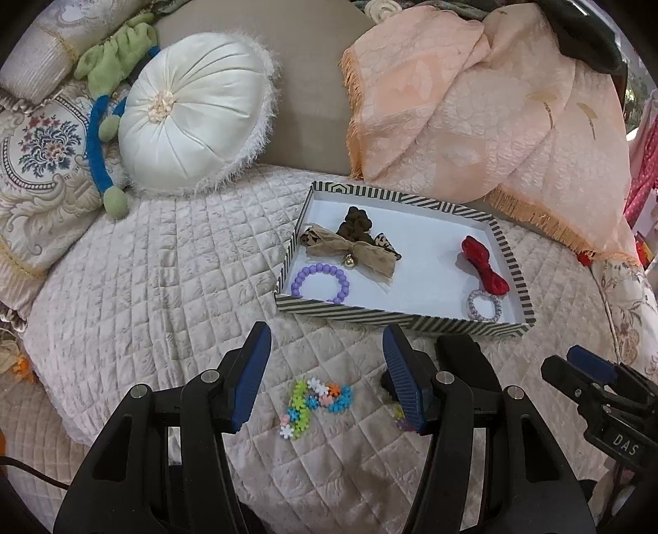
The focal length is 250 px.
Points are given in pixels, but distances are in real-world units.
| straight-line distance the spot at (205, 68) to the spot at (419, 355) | 0.518 m. |
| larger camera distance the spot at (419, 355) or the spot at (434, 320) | The spot at (434, 320). |
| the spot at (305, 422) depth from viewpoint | 0.193 m. |
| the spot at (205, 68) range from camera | 0.310 m. |
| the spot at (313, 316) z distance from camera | 0.279 m. |
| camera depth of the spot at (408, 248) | 0.356 m. |
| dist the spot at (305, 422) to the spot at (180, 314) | 0.188 m. |
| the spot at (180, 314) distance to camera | 0.263 m. |
